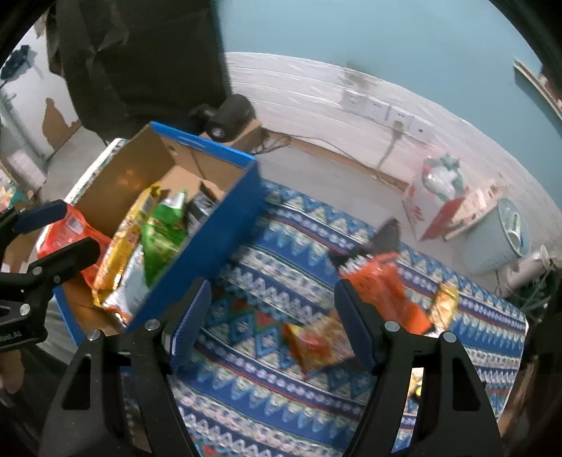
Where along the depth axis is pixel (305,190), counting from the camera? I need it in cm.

82.1

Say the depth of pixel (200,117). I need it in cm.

76.5

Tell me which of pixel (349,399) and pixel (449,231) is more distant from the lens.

pixel (449,231)

